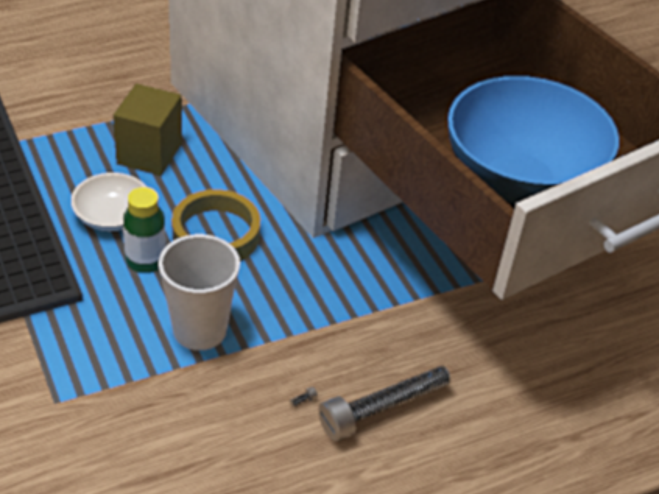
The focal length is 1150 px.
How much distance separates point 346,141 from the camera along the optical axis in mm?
1133

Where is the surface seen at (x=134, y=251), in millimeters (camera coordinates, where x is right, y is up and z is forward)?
(-197, -5, 1152)

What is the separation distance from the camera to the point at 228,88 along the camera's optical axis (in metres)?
1.272

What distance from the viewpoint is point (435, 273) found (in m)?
1.206

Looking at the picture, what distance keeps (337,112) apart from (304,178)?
0.312 ft

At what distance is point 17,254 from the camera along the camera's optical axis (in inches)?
45.57

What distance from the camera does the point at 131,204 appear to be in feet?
3.667

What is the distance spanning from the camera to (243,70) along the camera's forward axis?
4.018ft

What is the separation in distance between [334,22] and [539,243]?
0.270m

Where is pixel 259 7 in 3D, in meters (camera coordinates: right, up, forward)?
(-0.070, 0.238, 1.146)

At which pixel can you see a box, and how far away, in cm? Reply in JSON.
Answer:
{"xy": [148, 130], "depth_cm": 123.7}

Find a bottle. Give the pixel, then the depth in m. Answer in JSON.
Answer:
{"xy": [144, 231], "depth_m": 1.130}

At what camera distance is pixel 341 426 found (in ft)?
3.345

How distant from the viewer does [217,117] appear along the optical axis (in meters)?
1.325
